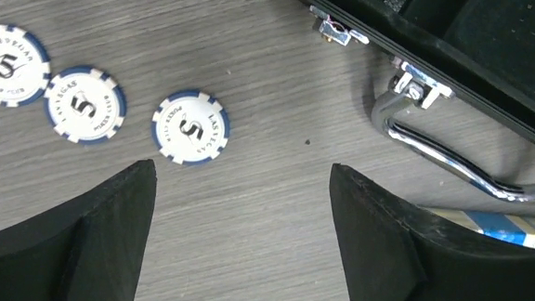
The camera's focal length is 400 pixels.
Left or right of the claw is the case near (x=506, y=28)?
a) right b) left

a)

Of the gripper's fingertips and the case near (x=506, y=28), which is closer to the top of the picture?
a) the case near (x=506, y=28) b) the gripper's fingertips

a)

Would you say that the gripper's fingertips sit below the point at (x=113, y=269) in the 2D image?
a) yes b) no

b)

